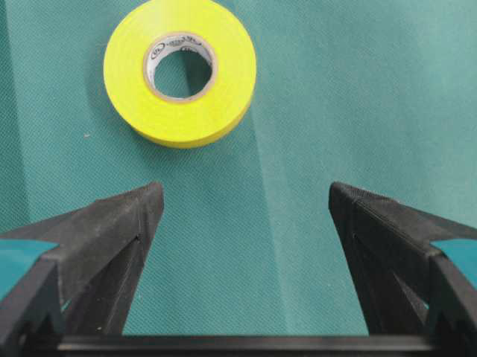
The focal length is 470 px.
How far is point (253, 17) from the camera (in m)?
0.254
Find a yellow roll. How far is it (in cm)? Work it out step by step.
Position in the image: (161, 27)
Endpoints: (103, 74), (255, 74)
Size in pixels = 255 − 103 = 152 px
Actual size ≈ 7.3 cm
Depth = focal length × actual size ÷ size in pixels = 470 × 7.3 ÷ 152 = 22.6 cm
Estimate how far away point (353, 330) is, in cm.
23.1
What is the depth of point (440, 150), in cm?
24.4
